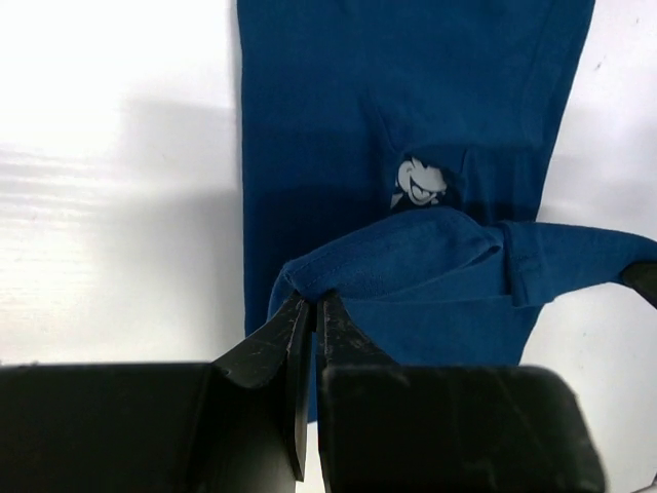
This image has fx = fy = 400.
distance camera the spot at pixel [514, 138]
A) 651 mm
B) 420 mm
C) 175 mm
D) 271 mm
D
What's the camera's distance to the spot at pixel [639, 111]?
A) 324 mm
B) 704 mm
A
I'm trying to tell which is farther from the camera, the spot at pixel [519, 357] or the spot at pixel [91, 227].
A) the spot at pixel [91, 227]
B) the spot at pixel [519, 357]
B
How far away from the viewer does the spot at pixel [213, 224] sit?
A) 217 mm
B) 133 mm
A
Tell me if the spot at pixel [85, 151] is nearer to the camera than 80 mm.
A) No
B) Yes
A
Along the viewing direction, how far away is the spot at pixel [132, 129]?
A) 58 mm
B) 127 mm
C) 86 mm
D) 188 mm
D
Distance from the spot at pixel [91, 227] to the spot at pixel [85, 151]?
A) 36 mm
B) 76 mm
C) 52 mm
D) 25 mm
A
